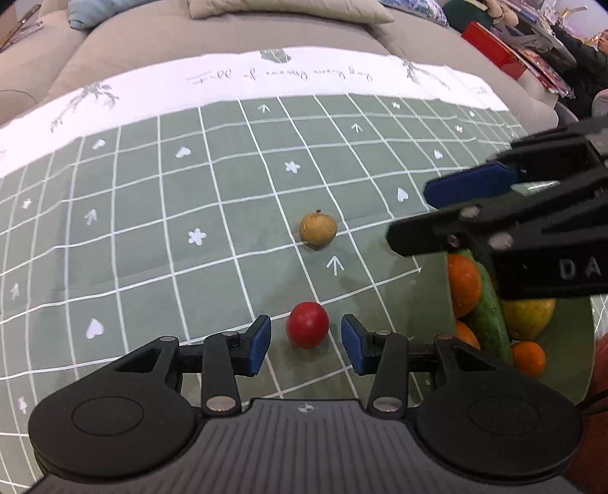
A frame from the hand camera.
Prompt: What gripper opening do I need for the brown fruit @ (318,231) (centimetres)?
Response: 2.7 cm.

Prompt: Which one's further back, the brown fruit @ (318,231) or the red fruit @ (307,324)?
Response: The brown fruit.

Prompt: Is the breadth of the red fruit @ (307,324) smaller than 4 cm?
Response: Yes.

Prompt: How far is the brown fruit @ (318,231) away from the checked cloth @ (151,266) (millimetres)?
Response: 124 mm.

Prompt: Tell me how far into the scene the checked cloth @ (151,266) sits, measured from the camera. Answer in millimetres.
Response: 184 mm.

